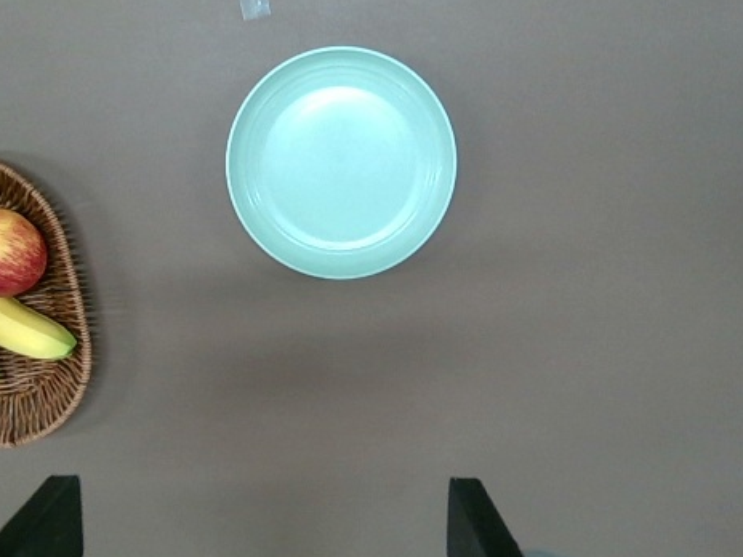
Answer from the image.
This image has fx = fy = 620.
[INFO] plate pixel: x=341, y=162
